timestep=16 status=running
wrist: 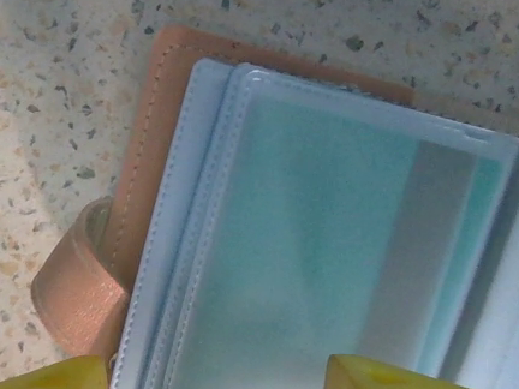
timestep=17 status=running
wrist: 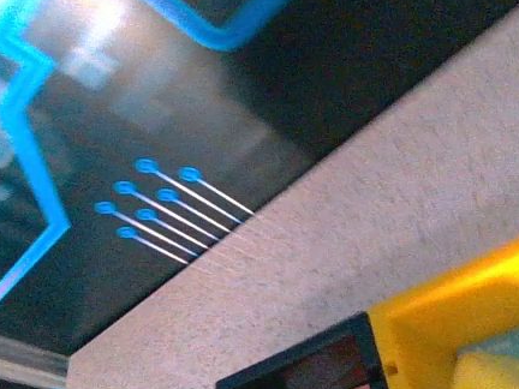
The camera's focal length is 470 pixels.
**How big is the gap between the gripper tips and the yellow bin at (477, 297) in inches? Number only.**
7.2

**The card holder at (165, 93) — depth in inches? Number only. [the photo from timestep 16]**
4.2

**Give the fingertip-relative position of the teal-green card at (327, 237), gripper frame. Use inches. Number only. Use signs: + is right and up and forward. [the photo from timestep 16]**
0.9, 0.9, 0.7

